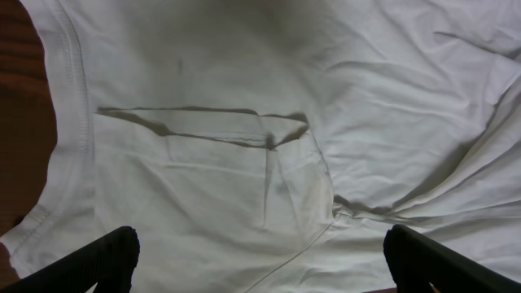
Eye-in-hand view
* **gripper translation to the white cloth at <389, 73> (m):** right by 0.11, then up by 0.03, then forward by 0.16
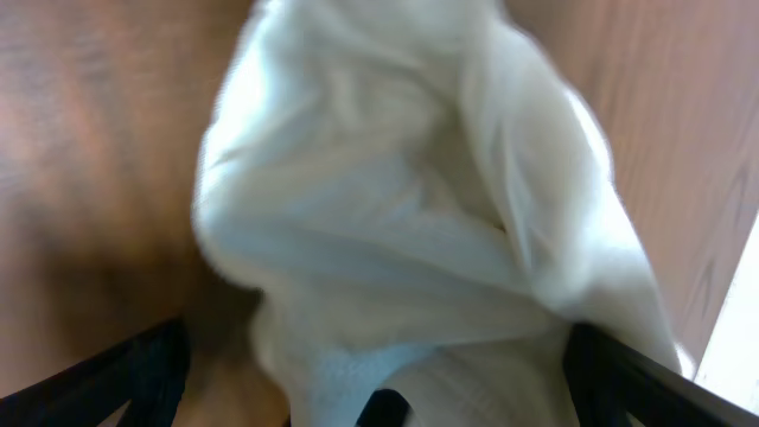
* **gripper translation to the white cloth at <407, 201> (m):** right by 0.01, then up by 0.03, then forward by 0.02
